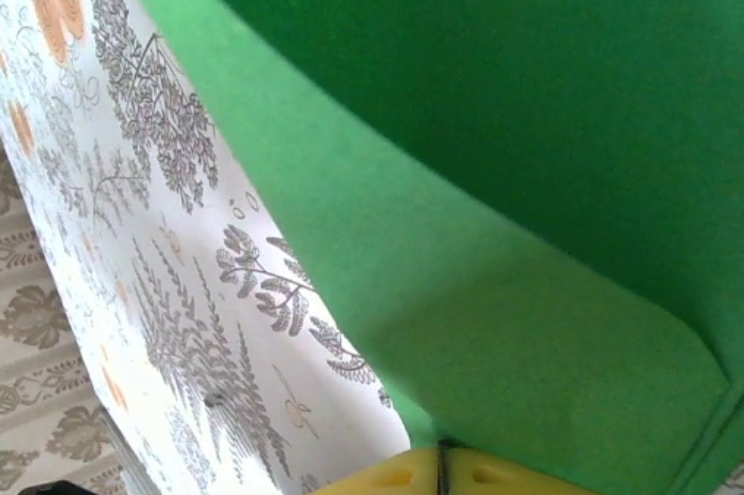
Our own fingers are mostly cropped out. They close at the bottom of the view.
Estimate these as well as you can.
Looking at the image, how far left or right of the fingertips is the green sheet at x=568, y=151, in inches? Answer: 0.5 inches to the right
Up or down from the gripper's aim in the wrist cam: how far to the green sheet, in inches? Answer: 2.2 inches up
